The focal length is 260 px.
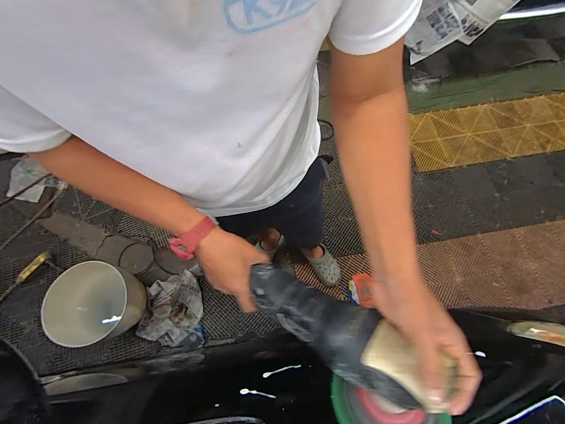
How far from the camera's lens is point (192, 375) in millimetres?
1198

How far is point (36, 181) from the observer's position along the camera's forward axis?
61.00 inches

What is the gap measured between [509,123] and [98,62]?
2.25 metres

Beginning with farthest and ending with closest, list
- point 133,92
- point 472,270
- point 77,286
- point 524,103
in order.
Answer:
point 524,103 > point 472,270 > point 77,286 > point 133,92

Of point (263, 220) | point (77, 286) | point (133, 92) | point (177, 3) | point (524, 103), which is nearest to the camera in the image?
point (177, 3)

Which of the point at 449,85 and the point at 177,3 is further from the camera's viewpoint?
the point at 449,85

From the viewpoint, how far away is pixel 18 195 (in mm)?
1493

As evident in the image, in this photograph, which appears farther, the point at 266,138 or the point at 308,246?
the point at 308,246

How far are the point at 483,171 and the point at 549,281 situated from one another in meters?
0.66

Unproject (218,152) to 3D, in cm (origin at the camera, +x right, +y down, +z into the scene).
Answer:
(-8.4, -7.8, 34.3)

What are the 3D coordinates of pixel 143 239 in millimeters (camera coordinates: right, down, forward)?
(-762, 148, 1435)

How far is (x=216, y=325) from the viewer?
128.3 centimetres

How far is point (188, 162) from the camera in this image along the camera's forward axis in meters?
0.35

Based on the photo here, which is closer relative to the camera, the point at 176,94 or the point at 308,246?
the point at 176,94

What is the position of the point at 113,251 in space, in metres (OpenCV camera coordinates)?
(-0.902, 0.210, 1.403)

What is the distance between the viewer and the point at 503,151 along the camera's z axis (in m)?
1.58

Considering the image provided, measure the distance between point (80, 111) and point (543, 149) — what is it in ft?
7.31

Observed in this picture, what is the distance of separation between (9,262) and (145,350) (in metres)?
0.88

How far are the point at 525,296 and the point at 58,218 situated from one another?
246.8 cm

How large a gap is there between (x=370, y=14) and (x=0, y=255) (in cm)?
200.0

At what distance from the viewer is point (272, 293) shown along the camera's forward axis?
0.39m

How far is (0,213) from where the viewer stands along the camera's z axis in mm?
1470

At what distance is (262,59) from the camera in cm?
23.7
